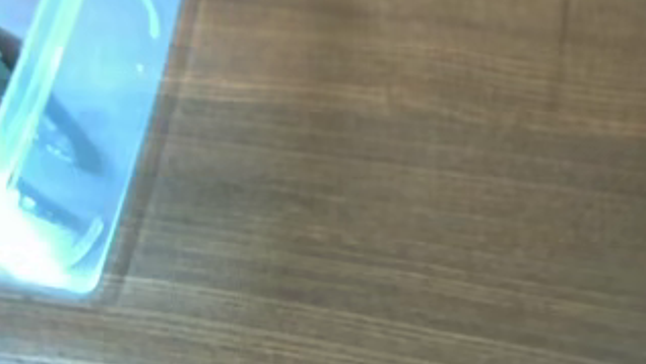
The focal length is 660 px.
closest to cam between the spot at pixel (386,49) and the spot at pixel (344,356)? The spot at pixel (344,356).
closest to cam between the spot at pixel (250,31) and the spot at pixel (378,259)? The spot at pixel (378,259).
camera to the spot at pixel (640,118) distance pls 10.9 inches.
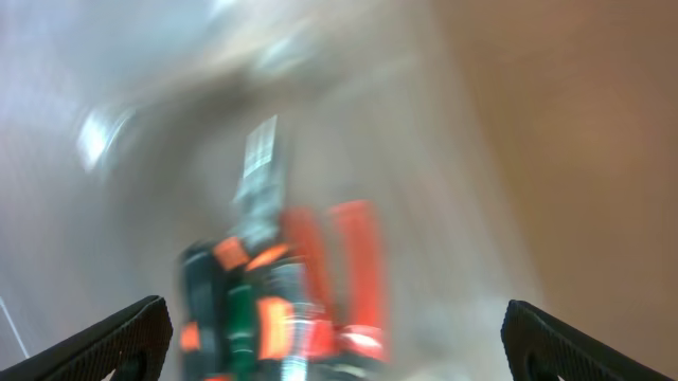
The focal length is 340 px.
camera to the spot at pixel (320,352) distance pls 8.1 inches.
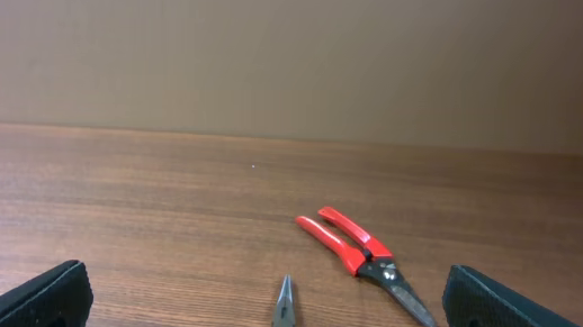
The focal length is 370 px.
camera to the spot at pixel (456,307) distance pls 3.7 inches.
